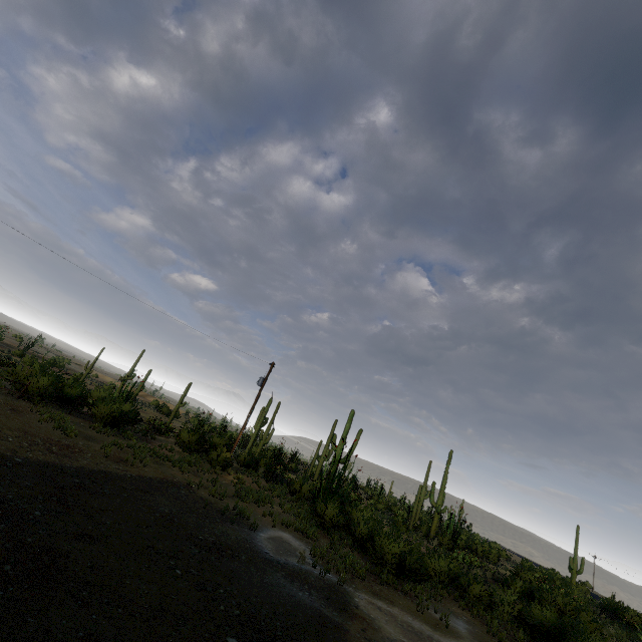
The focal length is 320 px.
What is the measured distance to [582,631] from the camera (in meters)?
12.9

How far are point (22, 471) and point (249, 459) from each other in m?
18.6

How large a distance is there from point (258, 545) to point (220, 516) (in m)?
2.15

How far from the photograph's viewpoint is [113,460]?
43.4ft

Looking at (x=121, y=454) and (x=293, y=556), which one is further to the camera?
(x=121, y=454)

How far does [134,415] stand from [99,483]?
45.7ft

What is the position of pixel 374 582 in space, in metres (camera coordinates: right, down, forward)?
(2.10, 10.20, 12.53)

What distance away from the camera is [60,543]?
579 centimetres

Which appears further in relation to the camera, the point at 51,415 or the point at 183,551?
the point at 51,415

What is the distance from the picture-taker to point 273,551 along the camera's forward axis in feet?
35.5

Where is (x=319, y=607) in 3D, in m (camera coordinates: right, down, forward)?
(-0.04, 7.21, 8.09)

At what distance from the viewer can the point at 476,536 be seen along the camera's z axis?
73.4 metres

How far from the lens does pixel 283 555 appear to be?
10875mm

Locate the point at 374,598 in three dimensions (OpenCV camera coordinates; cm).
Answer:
(179, 924, 1070)

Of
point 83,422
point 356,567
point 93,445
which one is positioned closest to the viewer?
point 356,567

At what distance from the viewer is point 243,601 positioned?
6.73m

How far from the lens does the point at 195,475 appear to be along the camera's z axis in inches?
672

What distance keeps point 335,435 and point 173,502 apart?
16024 mm

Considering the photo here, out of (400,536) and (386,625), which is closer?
(386,625)

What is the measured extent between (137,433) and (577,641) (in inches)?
944

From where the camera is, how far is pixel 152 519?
8.78 metres

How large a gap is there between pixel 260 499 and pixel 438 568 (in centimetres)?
989

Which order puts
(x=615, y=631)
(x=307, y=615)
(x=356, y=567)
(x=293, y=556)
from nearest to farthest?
(x=307, y=615), (x=293, y=556), (x=356, y=567), (x=615, y=631)
